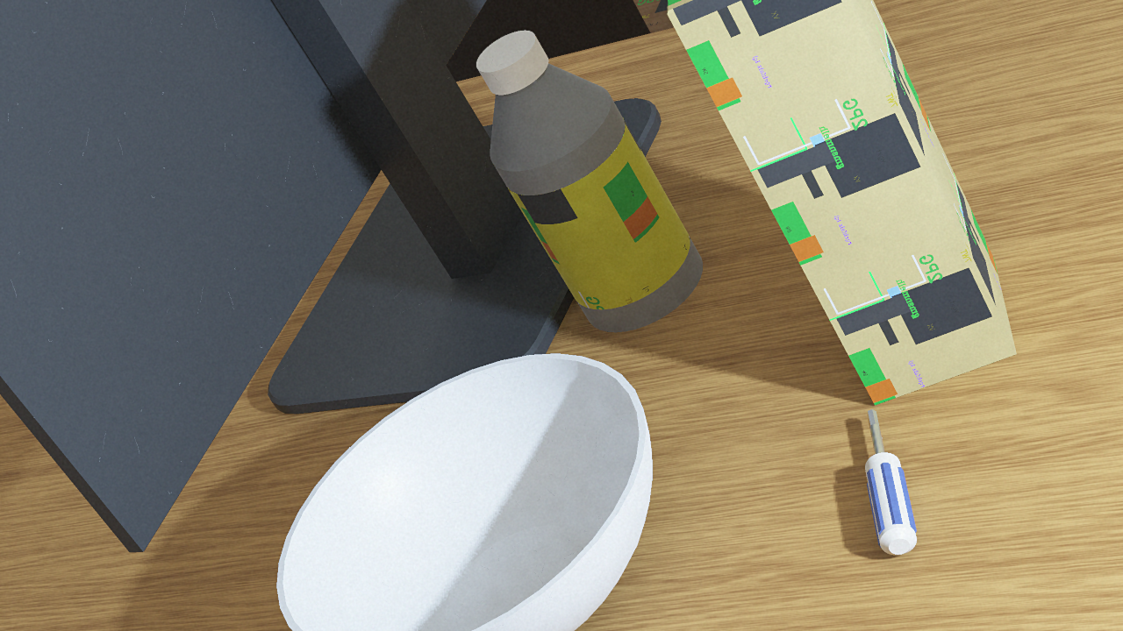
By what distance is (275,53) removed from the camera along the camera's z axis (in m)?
1.063

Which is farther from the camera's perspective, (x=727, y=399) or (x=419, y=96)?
(x=419, y=96)

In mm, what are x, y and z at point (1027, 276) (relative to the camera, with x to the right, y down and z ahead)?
(198, -17, 956)

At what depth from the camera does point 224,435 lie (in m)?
1.165

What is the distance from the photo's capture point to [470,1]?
3.939ft

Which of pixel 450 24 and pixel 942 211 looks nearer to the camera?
pixel 942 211

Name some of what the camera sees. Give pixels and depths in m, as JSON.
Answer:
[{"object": "bowl", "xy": [477, 506], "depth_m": 0.994}, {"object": "monitor", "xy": [231, 216], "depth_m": 1.025}]

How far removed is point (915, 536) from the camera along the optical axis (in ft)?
2.814

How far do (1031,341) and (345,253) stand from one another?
0.456 metres

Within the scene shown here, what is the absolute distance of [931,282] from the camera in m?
0.900

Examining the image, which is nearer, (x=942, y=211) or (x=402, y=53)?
(x=942, y=211)

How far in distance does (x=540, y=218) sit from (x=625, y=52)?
269 millimetres

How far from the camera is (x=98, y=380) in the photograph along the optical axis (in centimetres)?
94.5

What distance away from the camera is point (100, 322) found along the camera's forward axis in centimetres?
95.0

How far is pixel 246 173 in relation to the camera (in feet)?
3.403

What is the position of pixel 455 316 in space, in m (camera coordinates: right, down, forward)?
(-0.053, 0.001, 1.127)

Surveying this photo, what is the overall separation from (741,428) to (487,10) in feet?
4.580

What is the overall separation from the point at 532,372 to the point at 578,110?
122 mm
